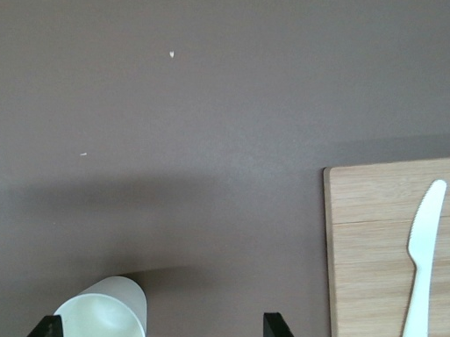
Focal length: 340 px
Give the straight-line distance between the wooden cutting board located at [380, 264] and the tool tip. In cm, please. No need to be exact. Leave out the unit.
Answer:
24
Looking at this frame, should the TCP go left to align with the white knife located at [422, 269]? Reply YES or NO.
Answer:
NO
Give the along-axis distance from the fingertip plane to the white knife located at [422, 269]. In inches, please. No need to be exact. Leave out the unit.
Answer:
5
